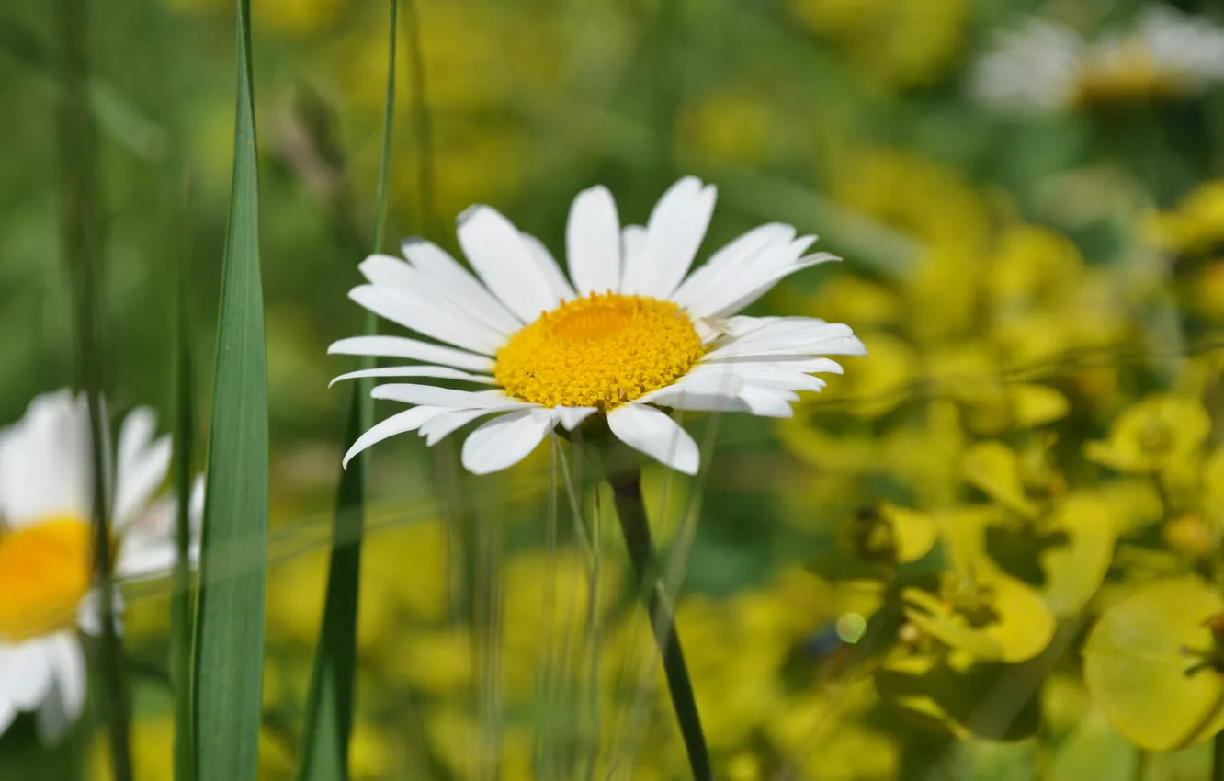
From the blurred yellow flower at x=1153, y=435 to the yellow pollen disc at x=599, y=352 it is 54 mm.
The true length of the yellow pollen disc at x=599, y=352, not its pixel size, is 18 mm.
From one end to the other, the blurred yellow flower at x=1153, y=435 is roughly 12 mm.
